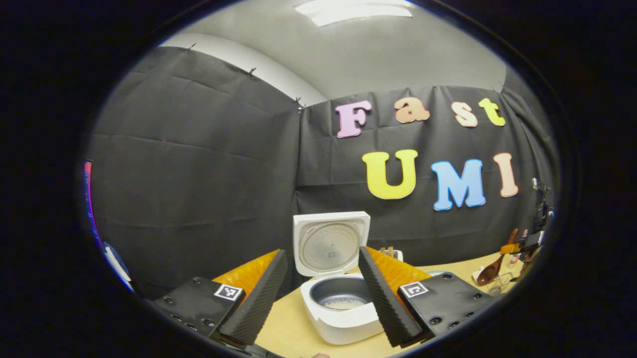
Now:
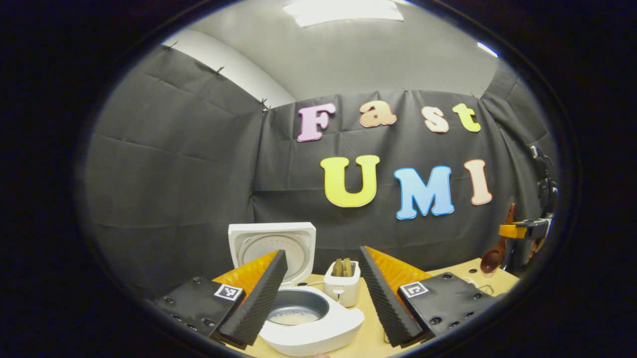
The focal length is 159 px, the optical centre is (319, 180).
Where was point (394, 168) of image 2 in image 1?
[431, 161]
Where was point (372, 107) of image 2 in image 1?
[405, 104]
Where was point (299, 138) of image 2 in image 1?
[339, 134]
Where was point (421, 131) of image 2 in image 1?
[453, 125]
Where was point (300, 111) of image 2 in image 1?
[337, 109]
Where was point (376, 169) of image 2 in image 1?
[415, 163]
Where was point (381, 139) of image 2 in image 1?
[417, 134]
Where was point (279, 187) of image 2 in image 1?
[323, 182]
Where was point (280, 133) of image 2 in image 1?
[319, 130]
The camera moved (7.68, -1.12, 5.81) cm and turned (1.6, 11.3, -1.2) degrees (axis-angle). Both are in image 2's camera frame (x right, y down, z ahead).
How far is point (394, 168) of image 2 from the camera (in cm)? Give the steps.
In image 1: (431, 161)
Lens distortion: too large to triangulate
Depth ≈ 83.1 cm
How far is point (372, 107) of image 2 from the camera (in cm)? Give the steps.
In image 1: (405, 104)
Lens distortion: too large to triangulate
Depth ≈ 97.8 cm
